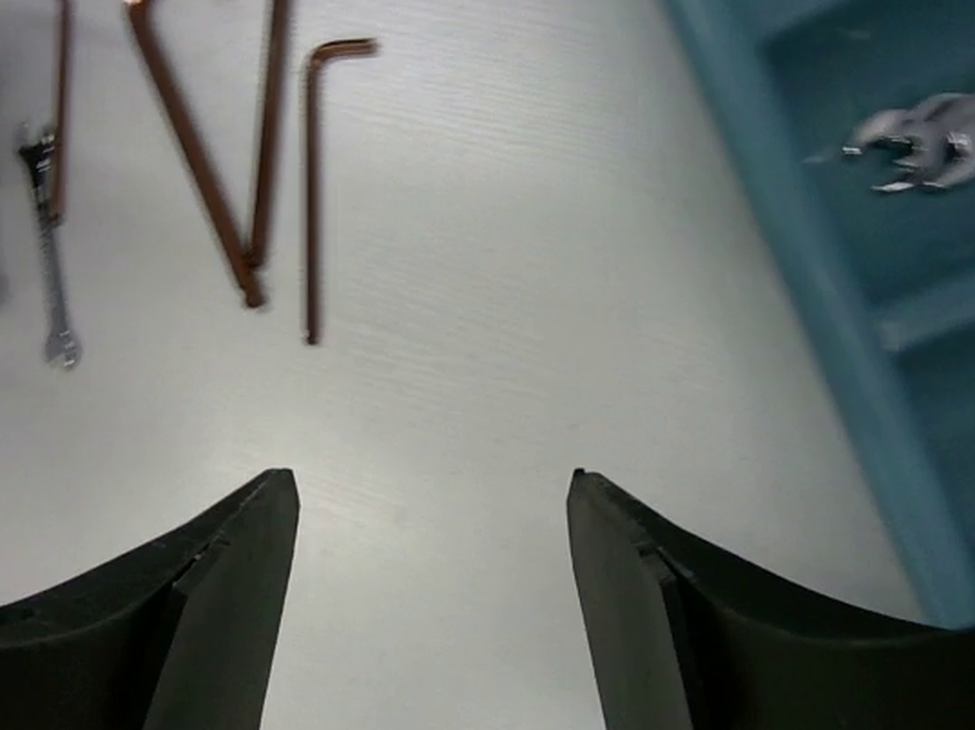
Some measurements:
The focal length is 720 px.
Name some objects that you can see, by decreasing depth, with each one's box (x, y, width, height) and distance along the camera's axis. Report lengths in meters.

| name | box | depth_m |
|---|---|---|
| silver wrench | [16, 125, 66, 245] | 0.396 |
| copper hex key | [303, 38, 76, 308] | 0.337 |

